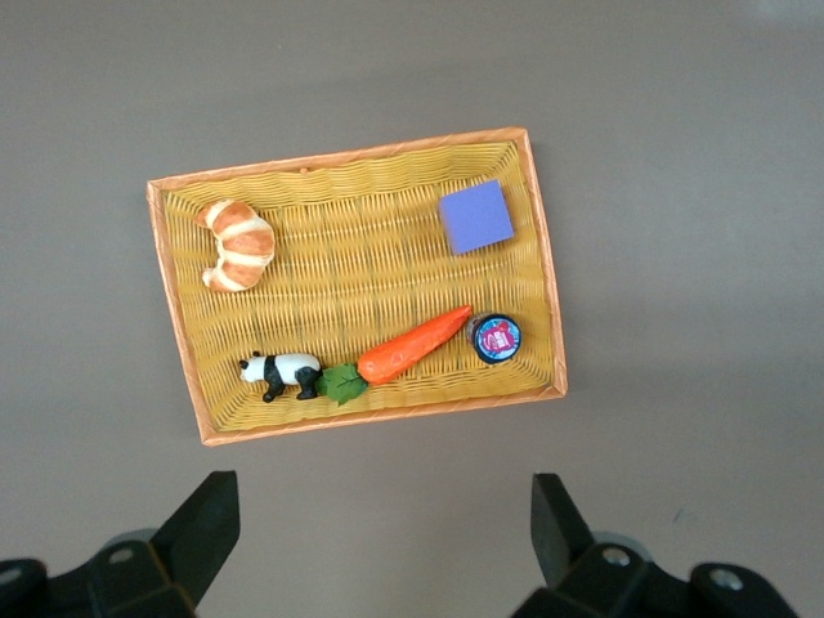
Query: How much reach is still needed along the approach axis to get level with the basket near x=365, y=267 (mm)? Format: JSON
Result: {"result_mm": 416}
Query: Would the gripper still be short of the croissant near x=245, y=237 after advancing 800 mm in the direction it points? Format: JSON
Result: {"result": false}
Query: I need to point straight at the basket near x=365, y=267. How much left/right, how much up/down (mm)? Format: JSON Positive means right and down.
Result: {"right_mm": -49, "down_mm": -80}
Query: Please say whether the croissant near x=245, y=237 lies to the right of the robot's hand. Format: JSON
Result: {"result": false}
Query: Is it an upward or downward move in the gripper's image to point at the croissant near x=245, y=237? Format: JSON
Result: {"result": "up"}
